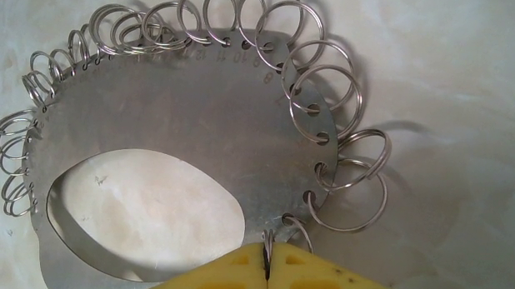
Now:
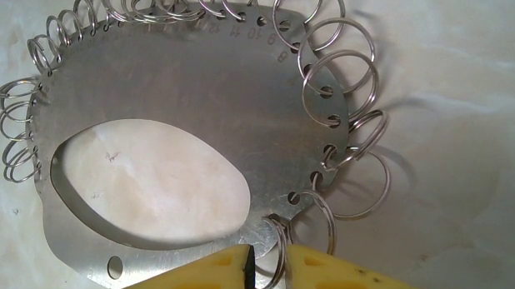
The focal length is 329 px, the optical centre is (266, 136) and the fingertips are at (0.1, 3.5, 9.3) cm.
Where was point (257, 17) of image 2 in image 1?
[242, 41]
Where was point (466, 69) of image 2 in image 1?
[429, 101]
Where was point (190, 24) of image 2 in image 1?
[177, 52]
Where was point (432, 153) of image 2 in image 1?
[400, 181]
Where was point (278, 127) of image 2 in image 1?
[268, 147]
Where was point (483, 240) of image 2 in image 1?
[445, 268]
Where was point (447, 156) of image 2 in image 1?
[413, 185]
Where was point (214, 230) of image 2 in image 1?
[197, 254]
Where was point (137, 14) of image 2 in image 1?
[126, 47]
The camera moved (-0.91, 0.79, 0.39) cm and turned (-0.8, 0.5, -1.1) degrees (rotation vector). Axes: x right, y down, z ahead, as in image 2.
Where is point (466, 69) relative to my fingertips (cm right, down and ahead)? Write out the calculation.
Match in image 1: (429, 101)
Lens distortion: small
Corrected for the turn = (429, 101) rotated by (0.8, -0.5, 1.1) degrees = (426, 100)
Shift in x = 426 - 466 = -40 px
Pixels from centre = 426 - 266 = 160 px
Depth = (focal length · move right - pixels from centre · move ahead) / shift = (329 · (-0.91) - 160 · 0.39) / (-40) = (-299.39 - 62.4) / (-40) = -361.79 / (-40) = 9.0 cm
Right of the camera = (x - centre x) · depth / focal length = (466 - 266) · 9.0 / 329 = 5.5 cm
Down from the camera = (y - centre y) · depth / focal length = (69 - 136) · 9.0 / 329 = -1.8 cm
Offset = (right, down, depth) - fingertips = (5.5, -1.8, 9.0) - (0.1, 3.5, 9.3) = (5.4, -5.3, -0.3) cm
Between the fingers? no
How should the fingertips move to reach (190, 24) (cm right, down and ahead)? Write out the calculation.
Match in image 1: (177, 52)
Lens distortion: small
Corrected for the turn = (177, 52) rotated by (0.8, -0.5, 1.1) degrees = (175, 45)
Shift in y = 45 - 24 = 21 px
Pixels from centre = 45 - 136 = -91 px
Depth = (focal length · move down - pixels from centre · move ahead) / shift = (329 · 0.79 - (-91) · 0.39) / 21 = (259.91 - (-35.49)) / 21 = 295.4 / 21 = 14.1 cm
Right of the camera = (x - centre x) · depth / focal length = (190 - 266) · 14.1 / 329 = -3.3 cm
Down from the camera = (y - centre y) · depth / focal length = (24 - 136) · 14.1 / 329 = -4.8 cm
Offset = (right, down, depth) - fingertips = (-3.3, -4.8, 14.1) - (0.1, 3.5, 9.3) = (-3.4, -8.3, 4.8) cm
Between the fingers? no
